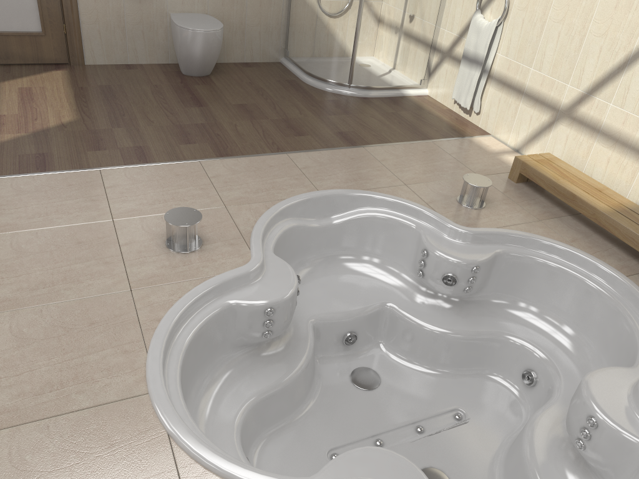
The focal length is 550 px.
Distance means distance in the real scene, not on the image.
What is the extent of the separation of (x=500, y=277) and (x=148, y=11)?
10.2ft

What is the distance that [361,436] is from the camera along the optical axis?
2367 millimetres

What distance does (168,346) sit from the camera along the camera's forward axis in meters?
1.84

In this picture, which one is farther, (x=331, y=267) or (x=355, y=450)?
(x=331, y=267)

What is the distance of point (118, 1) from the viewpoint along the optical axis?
3.91m

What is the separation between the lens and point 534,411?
254 cm

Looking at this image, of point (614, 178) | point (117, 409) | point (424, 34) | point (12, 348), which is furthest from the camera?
point (424, 34)

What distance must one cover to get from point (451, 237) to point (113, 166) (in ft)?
5.65

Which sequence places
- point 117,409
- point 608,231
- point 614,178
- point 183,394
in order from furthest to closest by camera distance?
point 614,178 > point 608,231 > point 183,394 > point 117,409

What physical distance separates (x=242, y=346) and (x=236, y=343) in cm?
5

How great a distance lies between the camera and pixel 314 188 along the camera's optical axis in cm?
284

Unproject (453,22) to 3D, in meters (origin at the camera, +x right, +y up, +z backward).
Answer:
(0.96, 1.56, -3.96)

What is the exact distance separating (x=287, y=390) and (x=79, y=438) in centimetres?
95

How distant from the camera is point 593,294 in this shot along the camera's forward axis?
2492mm

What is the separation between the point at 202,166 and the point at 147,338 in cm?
130

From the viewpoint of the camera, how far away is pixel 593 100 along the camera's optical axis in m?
3.02

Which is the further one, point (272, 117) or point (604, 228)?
point (272, 117)

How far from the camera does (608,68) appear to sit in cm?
291

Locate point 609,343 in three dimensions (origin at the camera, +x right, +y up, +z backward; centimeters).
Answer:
(127, -46, -242)

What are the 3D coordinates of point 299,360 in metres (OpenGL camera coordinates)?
(-0.08, -0.52, -2.36)

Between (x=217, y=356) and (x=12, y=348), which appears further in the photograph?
(x=217, y=356)

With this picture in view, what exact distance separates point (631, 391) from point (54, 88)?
360 cm

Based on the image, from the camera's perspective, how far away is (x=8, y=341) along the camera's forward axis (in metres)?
1.75
